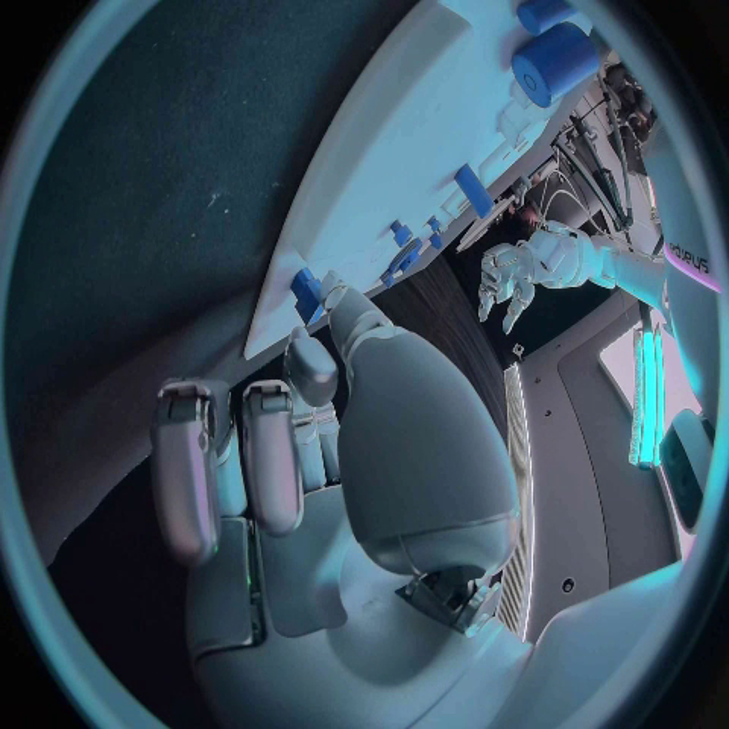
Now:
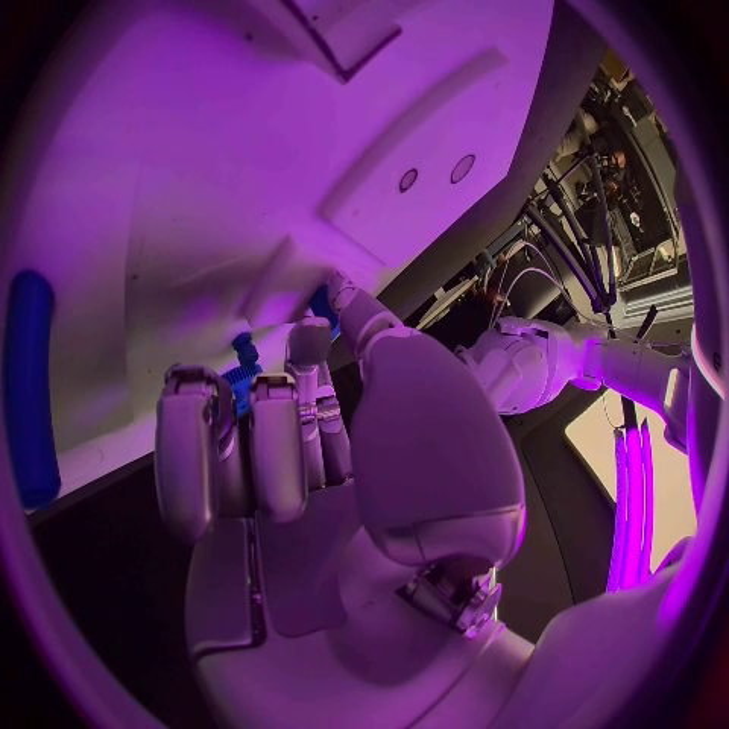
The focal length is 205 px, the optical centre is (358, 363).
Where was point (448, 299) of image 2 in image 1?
[486, 221]
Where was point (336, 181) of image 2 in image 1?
[487, 158]
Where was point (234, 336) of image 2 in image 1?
[433, 215]
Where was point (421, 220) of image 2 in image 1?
[502, 168]
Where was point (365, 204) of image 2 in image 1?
[493, 166]
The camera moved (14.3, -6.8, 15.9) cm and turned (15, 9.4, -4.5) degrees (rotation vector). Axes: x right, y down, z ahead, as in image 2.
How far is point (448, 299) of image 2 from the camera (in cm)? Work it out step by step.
Same point in image 1: (486, 221)
Lens distortion: too large to triangulate
Depth ≈ 139.4 cm
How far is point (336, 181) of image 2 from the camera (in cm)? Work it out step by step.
Same point in image 1: (487, 158)
Lens distortion: too large to triangulate
Depth ≈ 7.6 cm
